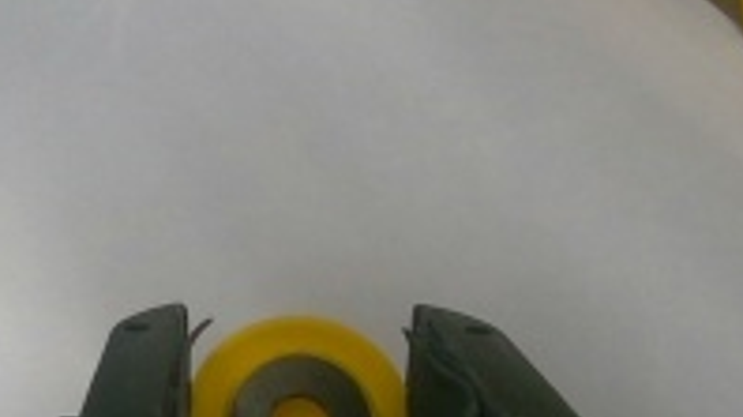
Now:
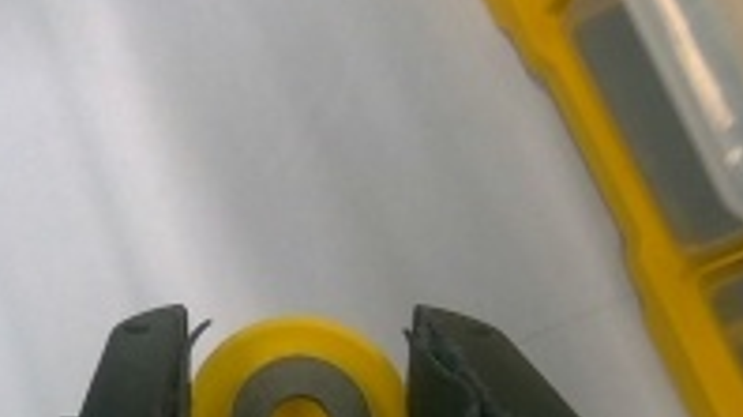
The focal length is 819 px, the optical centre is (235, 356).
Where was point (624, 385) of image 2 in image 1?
out of view
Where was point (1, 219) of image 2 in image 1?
out of view
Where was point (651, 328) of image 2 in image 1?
out of view
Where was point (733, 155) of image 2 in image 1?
out of view
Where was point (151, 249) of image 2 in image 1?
out of view
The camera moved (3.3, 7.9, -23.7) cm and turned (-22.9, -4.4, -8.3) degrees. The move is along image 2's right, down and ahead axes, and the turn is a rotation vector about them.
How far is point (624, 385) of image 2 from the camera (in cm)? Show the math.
In image 1: out of view, so can't triangulate
Depth by eye ≈ 33.8 cm
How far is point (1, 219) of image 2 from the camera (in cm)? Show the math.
In image 1: out of view, so can't triangulate
Depth by eye ≈ 35.3 cm
